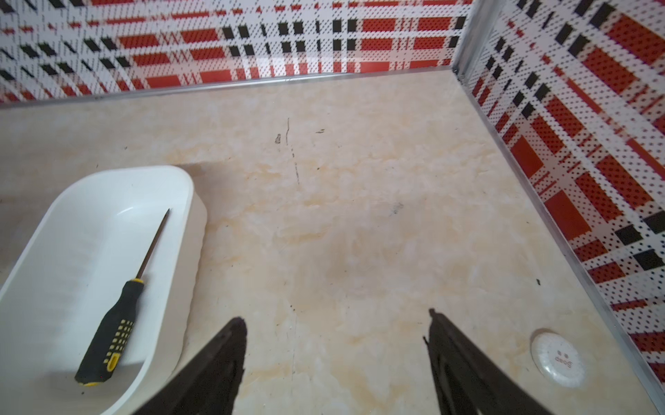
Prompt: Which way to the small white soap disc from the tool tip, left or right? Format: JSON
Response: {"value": "right"}

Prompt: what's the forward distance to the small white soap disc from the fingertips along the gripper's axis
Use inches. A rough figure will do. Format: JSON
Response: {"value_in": 3}

